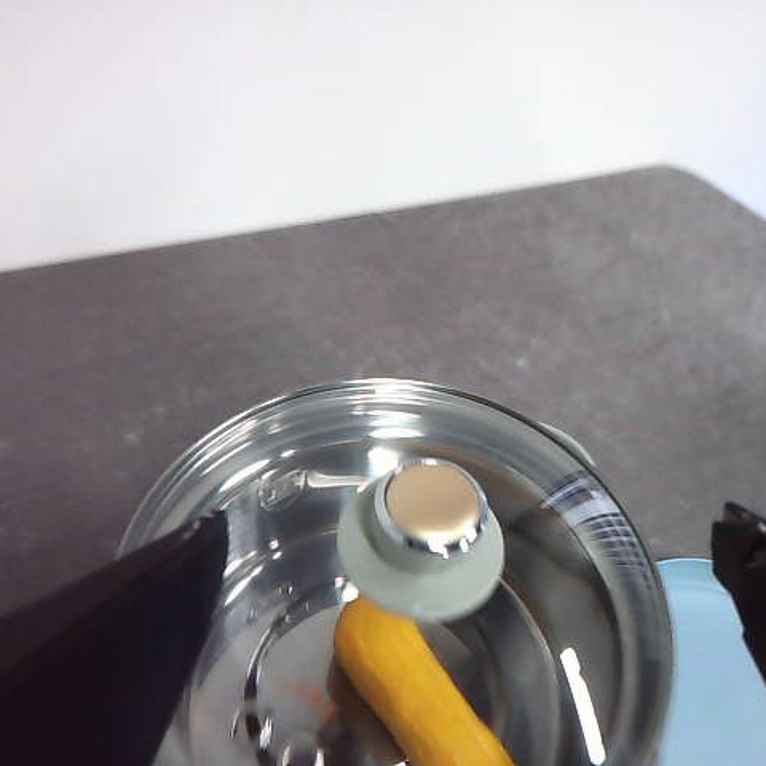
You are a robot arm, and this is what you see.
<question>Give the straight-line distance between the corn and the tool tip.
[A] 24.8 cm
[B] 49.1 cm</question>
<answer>A</answer>
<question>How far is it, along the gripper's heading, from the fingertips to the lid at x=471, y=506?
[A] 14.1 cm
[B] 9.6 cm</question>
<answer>A</answer>
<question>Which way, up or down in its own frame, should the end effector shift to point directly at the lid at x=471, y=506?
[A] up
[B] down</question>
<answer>B</answer>
